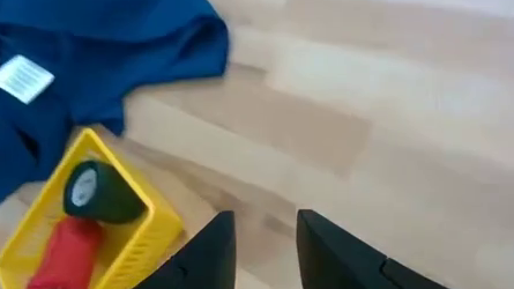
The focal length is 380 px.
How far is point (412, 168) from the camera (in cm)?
23.3
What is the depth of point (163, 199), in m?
0.318
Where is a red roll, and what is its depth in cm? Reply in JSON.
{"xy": [59, 283], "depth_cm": 25.0}
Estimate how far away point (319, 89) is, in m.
0.278
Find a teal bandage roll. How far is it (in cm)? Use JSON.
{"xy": [99, 198], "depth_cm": 28.9}
